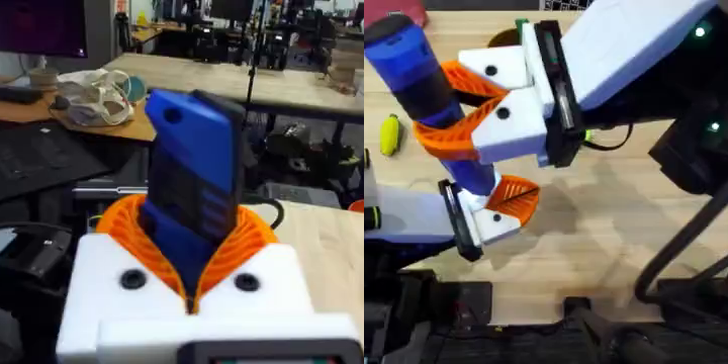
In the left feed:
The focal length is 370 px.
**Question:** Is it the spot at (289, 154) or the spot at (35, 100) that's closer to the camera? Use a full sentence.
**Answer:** When the spot at (289, 154) and the spot at (35, 100) are compared by distance to the camera, the closer is the spot at (35, 100).

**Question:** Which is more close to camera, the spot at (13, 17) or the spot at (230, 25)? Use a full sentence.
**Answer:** Between the spot at (13, 17) and the spot at (230, 25), the one more in the foreground is the spot at (13, 17).

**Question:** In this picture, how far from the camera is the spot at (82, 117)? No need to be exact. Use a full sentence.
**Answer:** The camera's distance to the spot at (82, 117) comes out to 1.4 m.

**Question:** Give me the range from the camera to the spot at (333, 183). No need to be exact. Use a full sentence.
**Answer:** From the lens, the spot at (333, 183) is about 2.4 m away.

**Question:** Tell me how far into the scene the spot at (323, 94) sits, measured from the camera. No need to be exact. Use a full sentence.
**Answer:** Seen from the camera, the spot at (323, 94) lies at a depth of 2.1 m.

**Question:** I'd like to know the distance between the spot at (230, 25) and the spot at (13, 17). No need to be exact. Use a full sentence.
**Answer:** The spot at (230, 25) and the spot at (13, 17) sit about 2.9 m from each other.

